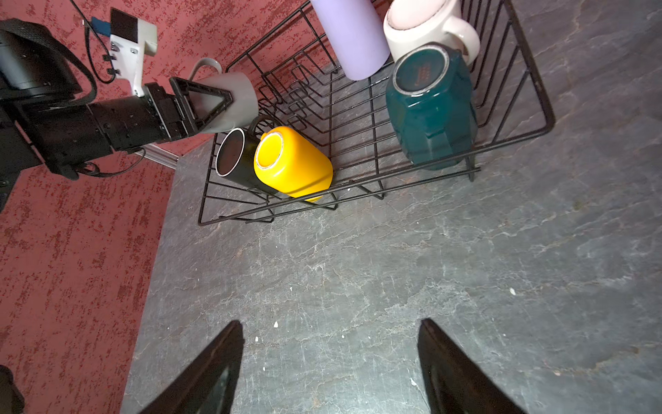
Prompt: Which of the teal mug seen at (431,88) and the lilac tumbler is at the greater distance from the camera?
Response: The lilac tumbler, it's more distant.

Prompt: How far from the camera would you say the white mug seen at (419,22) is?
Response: The white mug seen at (419,22) sits about 0.256 m away.

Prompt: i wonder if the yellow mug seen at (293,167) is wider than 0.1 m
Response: no

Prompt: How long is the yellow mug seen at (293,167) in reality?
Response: It's about 0.117 m long.

